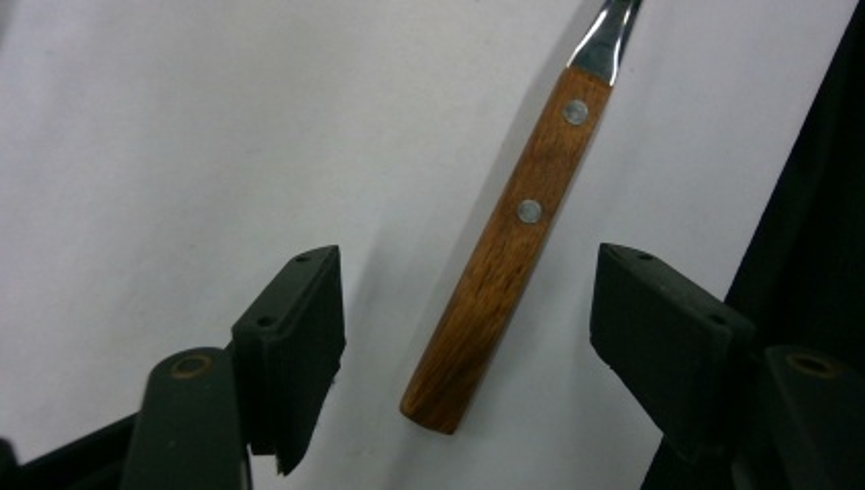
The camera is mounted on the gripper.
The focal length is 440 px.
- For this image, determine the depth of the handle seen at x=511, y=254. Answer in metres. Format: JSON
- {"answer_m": 0.116}
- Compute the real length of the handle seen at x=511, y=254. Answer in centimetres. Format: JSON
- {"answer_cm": 10.4}
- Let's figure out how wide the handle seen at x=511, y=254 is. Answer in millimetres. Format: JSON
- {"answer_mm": 15}
